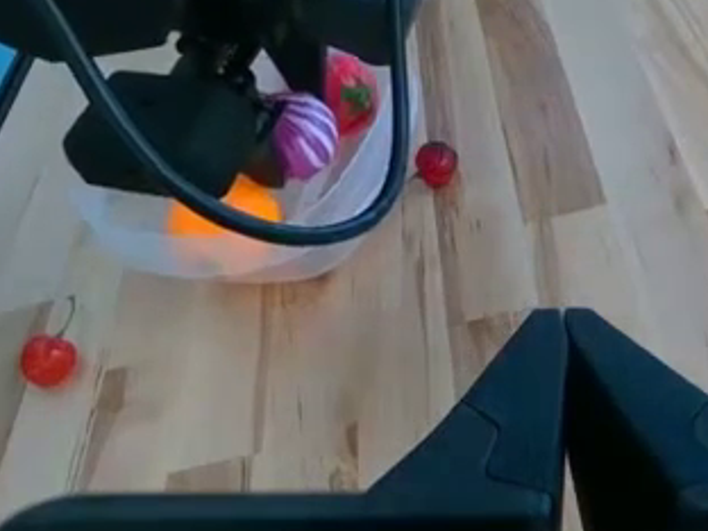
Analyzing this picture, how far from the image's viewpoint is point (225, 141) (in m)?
0.27

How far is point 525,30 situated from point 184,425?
1.008ft

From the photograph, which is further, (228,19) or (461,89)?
(461,89)

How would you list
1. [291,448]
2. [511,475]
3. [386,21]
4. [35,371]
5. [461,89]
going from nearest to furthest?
[511,475], [386,21], [291,448], [35,371], [461,89]

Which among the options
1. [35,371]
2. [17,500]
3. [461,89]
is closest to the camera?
[17,500]

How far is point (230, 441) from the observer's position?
350 millimetres

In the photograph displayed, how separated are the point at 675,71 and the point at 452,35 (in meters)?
0.15

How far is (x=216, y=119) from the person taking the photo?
0.886ft

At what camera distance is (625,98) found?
394mm

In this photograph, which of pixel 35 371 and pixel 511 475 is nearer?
pixel 511 475

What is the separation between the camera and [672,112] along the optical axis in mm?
376

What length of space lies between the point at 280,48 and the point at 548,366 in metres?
0.23

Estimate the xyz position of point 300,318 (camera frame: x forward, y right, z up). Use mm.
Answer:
(379, -24, -26)

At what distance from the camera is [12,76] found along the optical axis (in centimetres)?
62.3

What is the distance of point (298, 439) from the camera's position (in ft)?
1.11

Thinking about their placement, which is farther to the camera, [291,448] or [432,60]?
[432,60]

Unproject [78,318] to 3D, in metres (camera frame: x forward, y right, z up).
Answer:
(0.431, -0.143, -0.027)

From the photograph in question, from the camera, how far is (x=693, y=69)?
1.280 ft

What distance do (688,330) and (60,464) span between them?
0.29 metres

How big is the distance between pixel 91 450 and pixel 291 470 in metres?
0.10

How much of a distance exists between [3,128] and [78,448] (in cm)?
29.8

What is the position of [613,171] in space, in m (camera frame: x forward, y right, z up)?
(0.366, 0.135, 0.049)

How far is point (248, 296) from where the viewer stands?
400 millimetres
